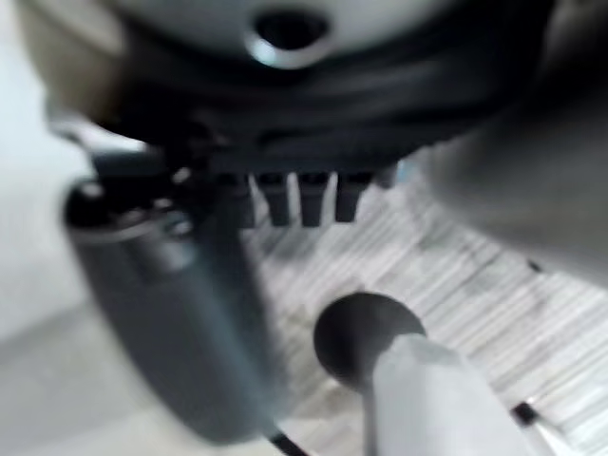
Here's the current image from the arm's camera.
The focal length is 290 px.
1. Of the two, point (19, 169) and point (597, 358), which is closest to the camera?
point (19, 169)
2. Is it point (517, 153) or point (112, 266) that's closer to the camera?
point (112, 266)
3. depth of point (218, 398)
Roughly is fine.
around 12 cm
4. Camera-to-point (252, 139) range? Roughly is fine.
around 6 cm
